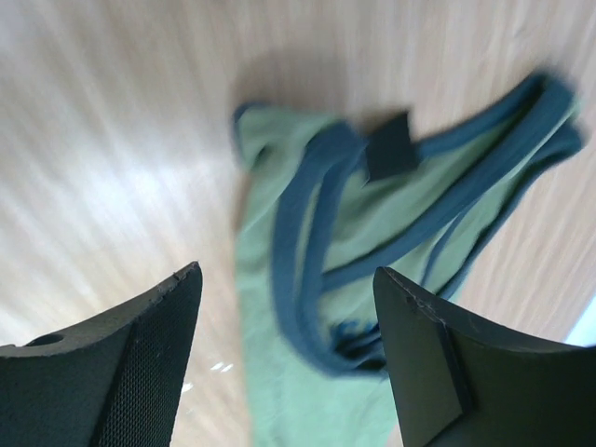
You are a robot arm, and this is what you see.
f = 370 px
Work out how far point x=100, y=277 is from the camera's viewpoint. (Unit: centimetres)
22.4
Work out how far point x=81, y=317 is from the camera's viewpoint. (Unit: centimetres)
24.0
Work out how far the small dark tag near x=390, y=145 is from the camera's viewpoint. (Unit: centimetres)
21.2
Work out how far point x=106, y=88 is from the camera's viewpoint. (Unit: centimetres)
16.0
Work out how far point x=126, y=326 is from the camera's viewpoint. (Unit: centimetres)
8.2
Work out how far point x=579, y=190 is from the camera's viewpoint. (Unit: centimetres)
30.0
